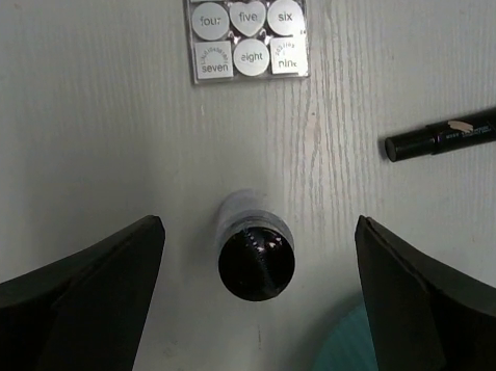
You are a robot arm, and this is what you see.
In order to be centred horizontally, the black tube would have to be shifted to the left.
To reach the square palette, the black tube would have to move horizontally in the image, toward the left.
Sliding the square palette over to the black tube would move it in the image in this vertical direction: down.
